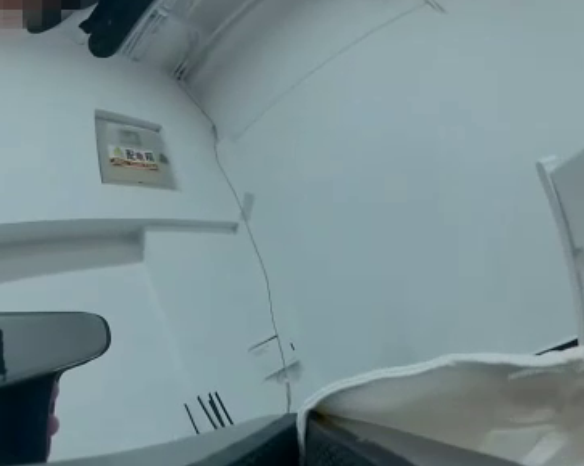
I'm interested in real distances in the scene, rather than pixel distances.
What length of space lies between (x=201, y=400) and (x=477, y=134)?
175.9 cm

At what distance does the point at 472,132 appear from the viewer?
1004mm

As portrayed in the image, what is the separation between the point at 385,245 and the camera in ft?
3.945

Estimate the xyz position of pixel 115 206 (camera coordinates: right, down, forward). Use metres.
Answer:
(-0.754, -0.150, 0.950)

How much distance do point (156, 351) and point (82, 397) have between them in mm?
362

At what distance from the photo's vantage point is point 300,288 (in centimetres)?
145.1

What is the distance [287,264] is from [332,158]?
2.209 ft

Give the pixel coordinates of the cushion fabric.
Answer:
[480, 399]

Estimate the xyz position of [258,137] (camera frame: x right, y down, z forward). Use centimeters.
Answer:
(-22.3, -64.4, 165.0)

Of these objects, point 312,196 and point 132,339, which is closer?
point 132,339

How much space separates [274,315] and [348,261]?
541 millimetres

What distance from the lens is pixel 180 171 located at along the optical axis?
140.0cm

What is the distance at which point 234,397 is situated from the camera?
0.958 metres

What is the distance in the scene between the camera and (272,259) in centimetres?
156.1

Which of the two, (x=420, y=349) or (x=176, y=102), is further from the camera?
(x=176, y=102)

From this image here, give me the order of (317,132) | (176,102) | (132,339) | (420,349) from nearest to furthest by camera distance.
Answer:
1. (132,339)
2. (420,349)
3. (317,132)
4. (176,102)

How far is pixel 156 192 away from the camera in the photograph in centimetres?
117.9

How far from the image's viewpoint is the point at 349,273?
1.292 m
